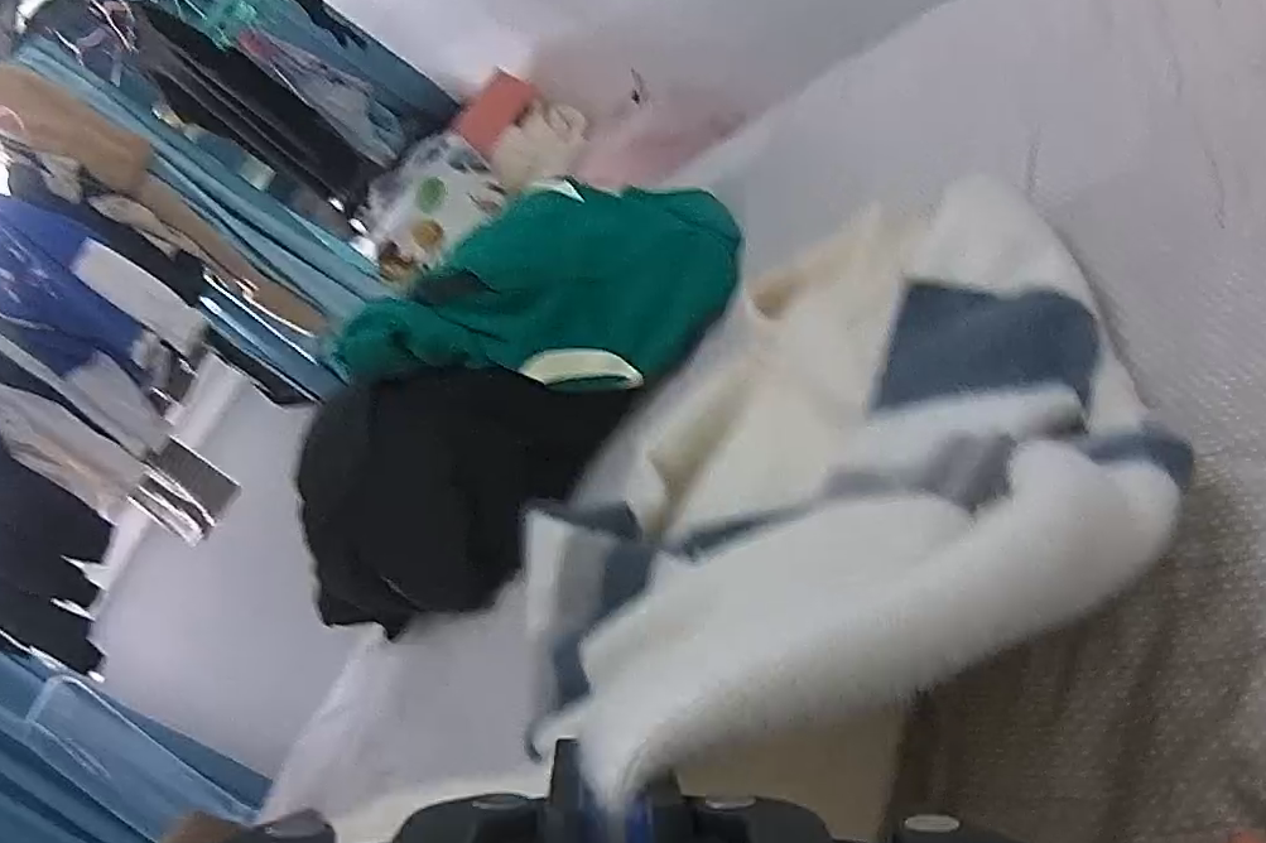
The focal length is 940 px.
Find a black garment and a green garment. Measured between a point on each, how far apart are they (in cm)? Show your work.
Black garment: pixel (419, 475), depth ~ 87.7 cm
Green garment: pixel (581, 287), depth ~ 87.3 cm
Gap in the image plane ~ 23.6 cm
Depth gap = 87.7 - 87.3 = 0.4 cm
Total distance = sqrt(gap in the image plane**2 + depth gap**2) = sqrt(23.6**2 + 0.4**2) = 23.6 cm
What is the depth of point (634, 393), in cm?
86.1
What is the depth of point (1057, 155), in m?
0.53
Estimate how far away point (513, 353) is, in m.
0.85
